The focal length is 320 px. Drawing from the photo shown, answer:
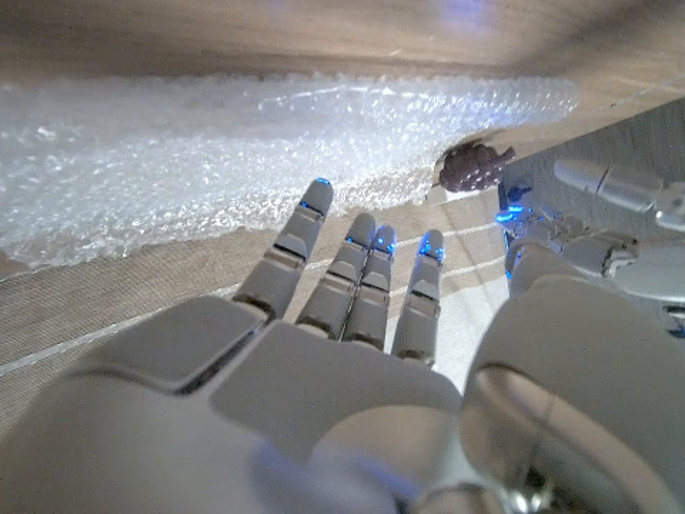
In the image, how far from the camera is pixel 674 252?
0.182m

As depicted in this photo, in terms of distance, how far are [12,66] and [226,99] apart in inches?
2.60

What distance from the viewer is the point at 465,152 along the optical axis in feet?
1.355

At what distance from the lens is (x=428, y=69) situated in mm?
181

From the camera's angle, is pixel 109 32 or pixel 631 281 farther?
pixel 631 281

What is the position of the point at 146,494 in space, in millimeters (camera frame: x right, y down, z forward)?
(-27, 31, 48)

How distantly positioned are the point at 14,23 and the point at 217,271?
1.718ft

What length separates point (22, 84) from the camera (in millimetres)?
130

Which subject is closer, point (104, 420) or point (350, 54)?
point (104, 420)

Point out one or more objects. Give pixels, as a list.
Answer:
- wrap [214,143]

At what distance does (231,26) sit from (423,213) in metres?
0.769

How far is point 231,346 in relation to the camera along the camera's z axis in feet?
0.229

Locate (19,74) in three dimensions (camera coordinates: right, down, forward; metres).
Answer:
(-0.106, -0.056, 0.126)

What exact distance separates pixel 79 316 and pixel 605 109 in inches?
31.26

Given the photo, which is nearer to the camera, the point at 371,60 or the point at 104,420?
the point at 104,420

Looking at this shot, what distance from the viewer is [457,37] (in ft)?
0.510

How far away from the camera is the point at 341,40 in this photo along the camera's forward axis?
5.54 inches

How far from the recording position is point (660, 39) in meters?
0.208
